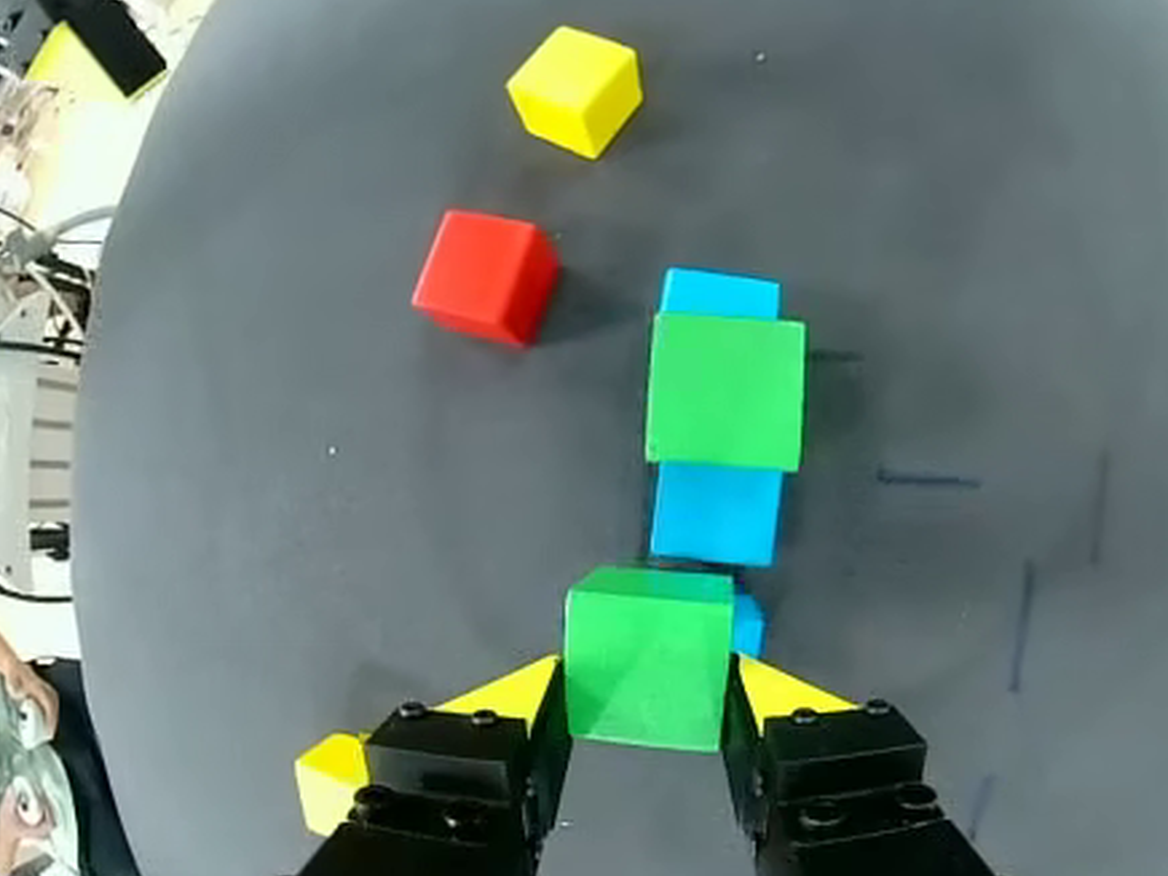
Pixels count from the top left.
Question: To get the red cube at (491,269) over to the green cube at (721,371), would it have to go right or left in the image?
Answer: right

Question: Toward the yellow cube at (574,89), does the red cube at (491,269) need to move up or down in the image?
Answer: up

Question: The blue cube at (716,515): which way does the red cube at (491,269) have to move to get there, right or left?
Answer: right

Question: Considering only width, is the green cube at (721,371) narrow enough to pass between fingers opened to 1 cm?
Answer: no

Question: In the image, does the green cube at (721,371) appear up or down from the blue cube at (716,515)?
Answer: up

